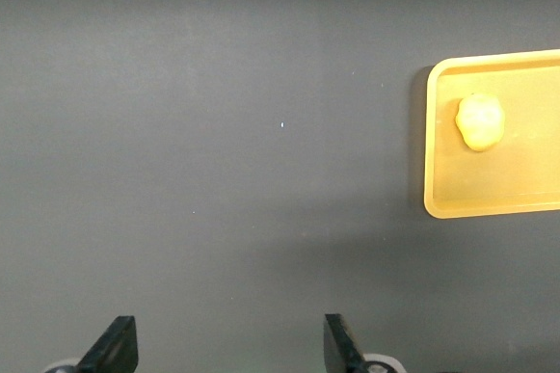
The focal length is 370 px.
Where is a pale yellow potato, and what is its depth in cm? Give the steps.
Pixel: (479, 119)
Opposite edges: (469, 95), (493, 145)
Size in the image = √((493 - 469)² + (145 - 95)²) = 55 px
True size ≈ 8.8 cm
Distance from the camera = focal length · true size / size in the image = 370 · 8.8 / 55 = 59.2 cm
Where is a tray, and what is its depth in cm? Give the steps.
Pixel: (514, 176)
Opposite edges: (492, 56), (492, 214)
Size in the image = 214 - 56 = 158 px
True size ≈ 26.3 cm
Distance from the camera = focal length · true size / size in the image = 370 · 26.3 / 158 = 61.6 cm
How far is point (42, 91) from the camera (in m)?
0.625
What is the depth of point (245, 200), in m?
0.670
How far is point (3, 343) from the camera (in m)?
0.741
